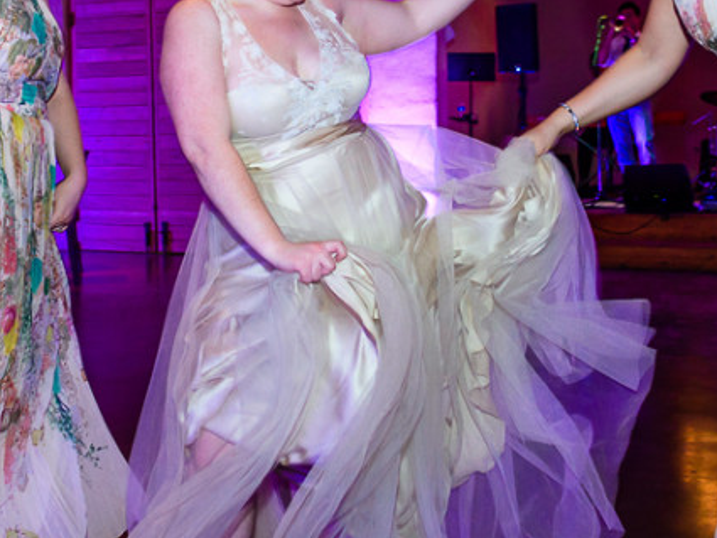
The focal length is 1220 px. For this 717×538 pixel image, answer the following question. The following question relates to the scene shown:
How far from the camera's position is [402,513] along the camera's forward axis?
252 cm

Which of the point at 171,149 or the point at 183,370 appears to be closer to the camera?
the point at 183,370

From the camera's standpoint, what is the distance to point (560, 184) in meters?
2.56

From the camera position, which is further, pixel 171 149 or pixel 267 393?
pixel 171 149

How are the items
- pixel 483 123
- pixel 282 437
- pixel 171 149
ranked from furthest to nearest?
pixel 483 123
pixel 171 149
pixel 282 437

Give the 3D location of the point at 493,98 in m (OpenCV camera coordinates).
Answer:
(1.51, -1.91, 13.62)

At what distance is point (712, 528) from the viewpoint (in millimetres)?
3172

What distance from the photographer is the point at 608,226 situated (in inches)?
362

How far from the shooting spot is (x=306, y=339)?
228cm

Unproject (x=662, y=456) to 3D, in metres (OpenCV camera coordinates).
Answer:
(0.94, 0.58, 3.86)

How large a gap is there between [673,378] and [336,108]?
2.92m

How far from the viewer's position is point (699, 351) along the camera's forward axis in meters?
5.54

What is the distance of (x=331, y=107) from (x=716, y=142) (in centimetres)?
1035

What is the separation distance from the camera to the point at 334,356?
7.52 feet

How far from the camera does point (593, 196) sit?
11.3 metres

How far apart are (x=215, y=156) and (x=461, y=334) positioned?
63cm

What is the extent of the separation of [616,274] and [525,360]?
630cm

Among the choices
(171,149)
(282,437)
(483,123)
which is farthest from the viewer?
(483,123)

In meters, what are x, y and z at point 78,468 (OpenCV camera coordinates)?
(-0.62, 0.44, 2.75)

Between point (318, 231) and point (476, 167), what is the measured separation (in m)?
0.42

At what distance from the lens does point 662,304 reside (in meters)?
7.08

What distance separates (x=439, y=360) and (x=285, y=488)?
0.60 m

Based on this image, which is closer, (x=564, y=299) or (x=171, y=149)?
(x=564, y=299)
